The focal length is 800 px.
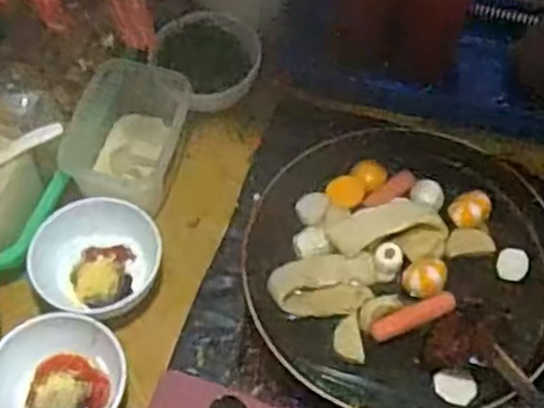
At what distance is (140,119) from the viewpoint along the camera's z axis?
0.670 m

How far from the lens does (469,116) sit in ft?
2.352

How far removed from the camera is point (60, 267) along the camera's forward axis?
1.991 feet

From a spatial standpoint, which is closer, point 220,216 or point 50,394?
point 50,394

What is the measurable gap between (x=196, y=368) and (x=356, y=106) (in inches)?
11.12

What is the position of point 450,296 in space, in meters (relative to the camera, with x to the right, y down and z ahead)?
(0.133, 0.069, 0.590)

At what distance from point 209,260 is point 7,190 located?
15.9 cm

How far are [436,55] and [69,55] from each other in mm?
320

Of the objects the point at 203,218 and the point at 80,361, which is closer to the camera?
the point at 80,361

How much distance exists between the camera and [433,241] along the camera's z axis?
61.6 centimetres

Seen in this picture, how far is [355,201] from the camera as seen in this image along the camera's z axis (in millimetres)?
631

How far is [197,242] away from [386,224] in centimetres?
15.0

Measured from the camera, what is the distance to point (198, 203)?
65.9 centimetres

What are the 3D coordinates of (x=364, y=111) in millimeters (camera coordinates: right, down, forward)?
(84, -83, 723)

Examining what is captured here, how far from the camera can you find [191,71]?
0.709m

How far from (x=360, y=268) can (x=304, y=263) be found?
42 mm

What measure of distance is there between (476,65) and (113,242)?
13.92 inches

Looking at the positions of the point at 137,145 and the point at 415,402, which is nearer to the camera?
the point at 415,402

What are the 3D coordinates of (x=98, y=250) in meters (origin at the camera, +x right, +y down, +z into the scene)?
(-0.133, 0.036, 0.619)

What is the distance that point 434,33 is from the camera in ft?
2.352

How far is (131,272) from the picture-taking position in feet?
2.014
